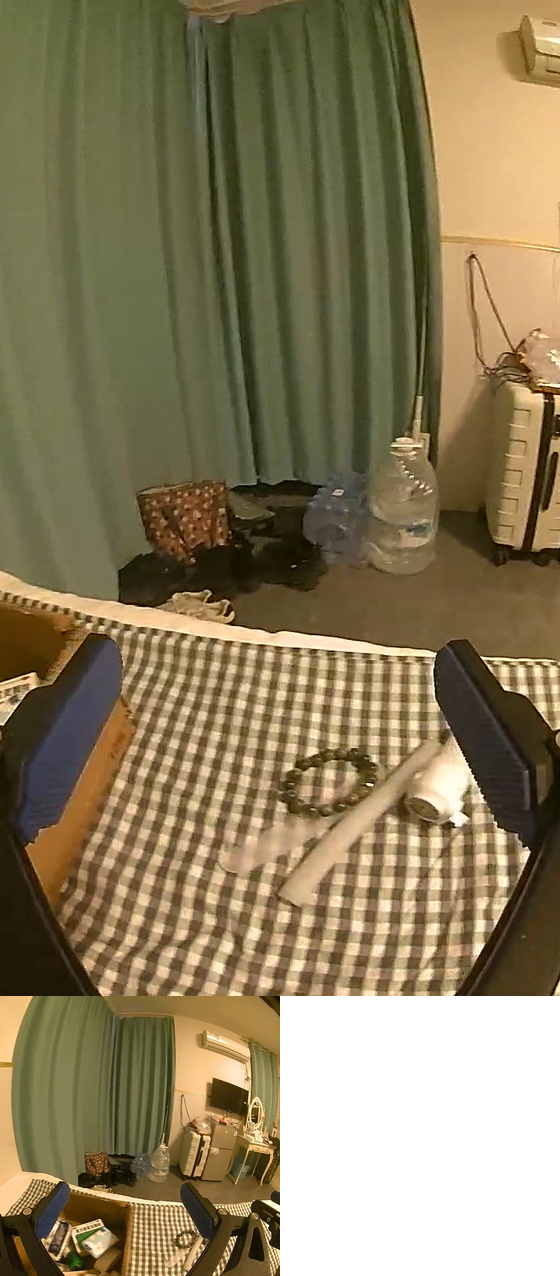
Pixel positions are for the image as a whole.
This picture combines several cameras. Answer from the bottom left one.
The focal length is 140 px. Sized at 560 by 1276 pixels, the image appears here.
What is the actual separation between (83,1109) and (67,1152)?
1.638 ft

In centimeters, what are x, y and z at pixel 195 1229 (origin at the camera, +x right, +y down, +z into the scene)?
(20.3, 31.1, 35.0)

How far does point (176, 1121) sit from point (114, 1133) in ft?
3.161

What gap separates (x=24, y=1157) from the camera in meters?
0.610

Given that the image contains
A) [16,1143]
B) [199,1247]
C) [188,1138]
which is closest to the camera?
[199,1247]

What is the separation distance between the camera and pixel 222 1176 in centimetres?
164.2

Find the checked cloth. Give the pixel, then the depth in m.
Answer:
(156, 1224), 0.374 m

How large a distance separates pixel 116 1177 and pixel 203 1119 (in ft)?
4.827

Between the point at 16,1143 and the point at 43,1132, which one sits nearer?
the point at 16,1143

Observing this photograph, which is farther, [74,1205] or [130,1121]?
[130,1121]

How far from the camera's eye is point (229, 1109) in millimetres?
1695

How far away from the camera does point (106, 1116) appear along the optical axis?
1906mm

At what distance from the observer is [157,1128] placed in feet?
6.671

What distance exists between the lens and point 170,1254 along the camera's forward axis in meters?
0.266

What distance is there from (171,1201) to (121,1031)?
2.468m

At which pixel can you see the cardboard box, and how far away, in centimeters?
[95, 1211], 30.3 centimeters

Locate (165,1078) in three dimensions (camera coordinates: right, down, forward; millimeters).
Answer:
(377, -834, 1813)

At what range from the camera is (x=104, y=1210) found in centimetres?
29.8

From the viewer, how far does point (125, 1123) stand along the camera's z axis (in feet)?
6.799
